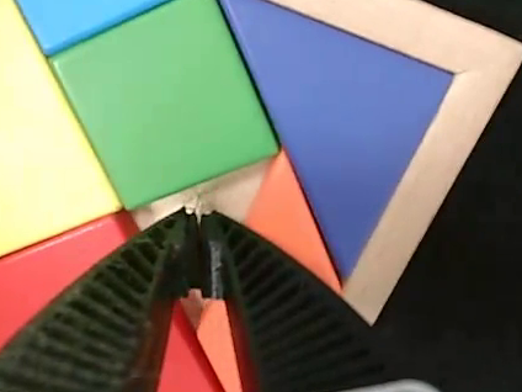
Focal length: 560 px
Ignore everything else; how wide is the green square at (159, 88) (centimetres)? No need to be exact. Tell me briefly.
roughly 4 centimetres
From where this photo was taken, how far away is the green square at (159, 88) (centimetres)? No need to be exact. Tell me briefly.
About 12 centimetres from the camera.
